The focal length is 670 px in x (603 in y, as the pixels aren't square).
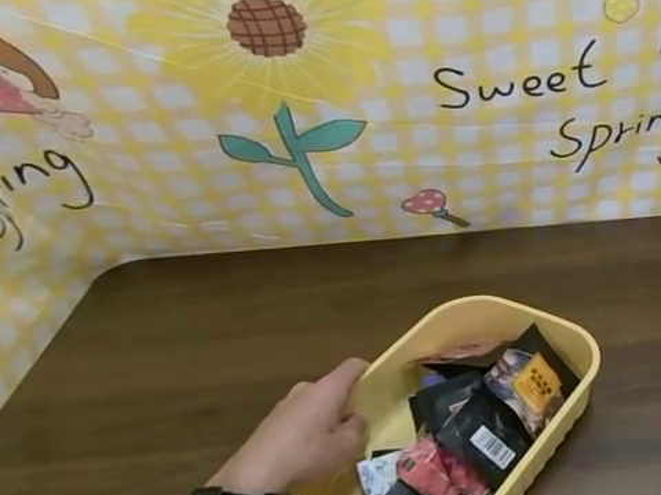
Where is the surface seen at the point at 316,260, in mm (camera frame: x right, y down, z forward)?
(-15, 18, 859)

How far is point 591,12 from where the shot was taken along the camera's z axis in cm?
54.8

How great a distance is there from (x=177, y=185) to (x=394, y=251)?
250 mm

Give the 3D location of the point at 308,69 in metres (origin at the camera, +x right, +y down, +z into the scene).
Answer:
(-0.017, -0.169, 0.610)

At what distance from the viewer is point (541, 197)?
738 millimetres

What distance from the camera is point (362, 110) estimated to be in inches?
25.05

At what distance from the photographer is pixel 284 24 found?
1.859ft

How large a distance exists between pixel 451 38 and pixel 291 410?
1.156 ft

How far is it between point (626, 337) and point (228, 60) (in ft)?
1.417

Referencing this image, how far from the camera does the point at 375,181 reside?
2.369 ft

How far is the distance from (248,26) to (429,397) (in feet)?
1.139

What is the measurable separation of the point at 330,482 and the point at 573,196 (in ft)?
1.400

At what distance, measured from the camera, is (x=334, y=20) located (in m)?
0.566

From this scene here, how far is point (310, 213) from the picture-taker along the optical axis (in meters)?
0.790

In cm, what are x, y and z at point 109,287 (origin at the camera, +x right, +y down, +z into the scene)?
(-23.4, 5.0, 87.7)

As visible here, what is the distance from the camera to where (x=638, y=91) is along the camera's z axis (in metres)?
0.605

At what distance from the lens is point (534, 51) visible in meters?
0.582
